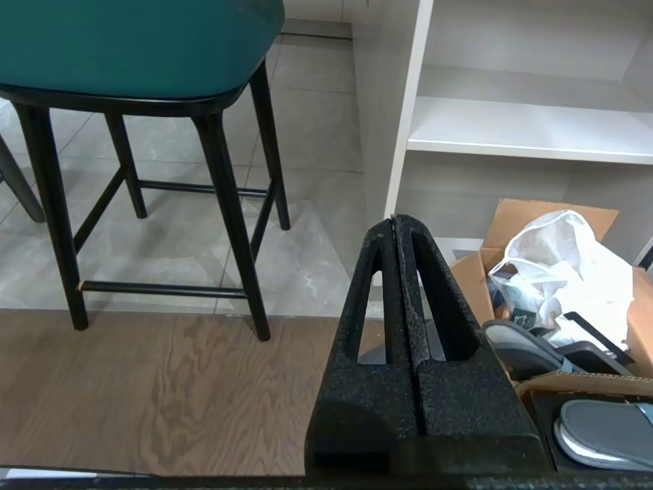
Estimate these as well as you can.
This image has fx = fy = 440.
what is distance between pixel [167, 411] and the teal stool located at [107, 47]
Roughly is fine. Answer: about 64cm
Say the depth of the teal stool located at [107, 47]. Roughly is fine. Answer: about 56cm
What's the distance to pixel [136, 399] from the camera position? Roughly is fine. Answer: about 89cm
Judging from the image, how far is pixel [382, 25] from pixel [136, 399]? Roughly is fine. Answer: about 95cm
Give me the depth of pixel [607, 309]. Roughly is fine. Answer: about 74cm
Work out how far pixel [596, 349] is from the camera's viewpoint. Roughly is fine. Answer: about 64cm
Distance of pixel [603, 33] relative to pixel [596, 349]? Roughly is fine. Answer: about 71cm
From where the camera sits, does pixel [167, 411] lie nearer than pixel [447, 146]? Write 1 for yes and 0 for no. Answer: 0
